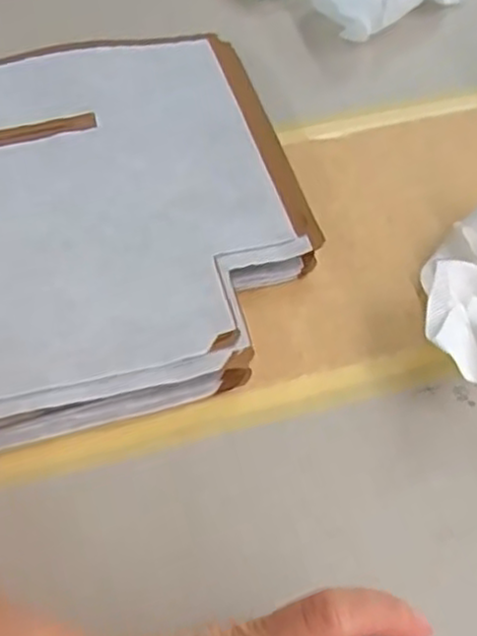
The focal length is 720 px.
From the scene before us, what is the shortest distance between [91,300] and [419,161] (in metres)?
0.212

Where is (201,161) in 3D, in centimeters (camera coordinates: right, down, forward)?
(-2.1, -8.9, 40.4)

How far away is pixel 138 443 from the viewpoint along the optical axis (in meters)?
0.331

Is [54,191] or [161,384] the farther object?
[54,191]

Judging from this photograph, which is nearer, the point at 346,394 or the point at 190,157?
the point at 346,394

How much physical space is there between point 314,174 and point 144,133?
103 mm

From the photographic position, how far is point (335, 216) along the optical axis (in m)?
0.406

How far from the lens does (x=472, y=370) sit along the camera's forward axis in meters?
0.326

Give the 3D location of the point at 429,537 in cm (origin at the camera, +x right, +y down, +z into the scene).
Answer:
(7.9, 9.0, 31.7)

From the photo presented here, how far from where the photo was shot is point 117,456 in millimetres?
326

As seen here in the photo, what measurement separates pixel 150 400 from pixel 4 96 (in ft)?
0.728

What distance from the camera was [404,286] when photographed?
0.382 metres

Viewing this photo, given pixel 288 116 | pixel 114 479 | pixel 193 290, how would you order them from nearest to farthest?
1. pixel 114 479
2. pixel 193 290
3. pixel 288 116

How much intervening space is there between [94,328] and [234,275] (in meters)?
0.076

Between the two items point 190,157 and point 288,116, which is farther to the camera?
point 288,116

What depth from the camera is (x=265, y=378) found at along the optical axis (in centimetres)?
35.0

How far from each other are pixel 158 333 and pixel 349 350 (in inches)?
3.67

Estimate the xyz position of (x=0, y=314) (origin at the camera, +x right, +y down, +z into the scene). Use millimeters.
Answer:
(-116, -2, 352)

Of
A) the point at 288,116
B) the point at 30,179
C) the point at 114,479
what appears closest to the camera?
the point at 114,479

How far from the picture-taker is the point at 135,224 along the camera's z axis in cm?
37.9

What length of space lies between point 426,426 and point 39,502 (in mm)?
173

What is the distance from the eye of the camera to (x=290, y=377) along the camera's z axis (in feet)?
1.153

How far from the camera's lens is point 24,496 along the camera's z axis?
1.033ft
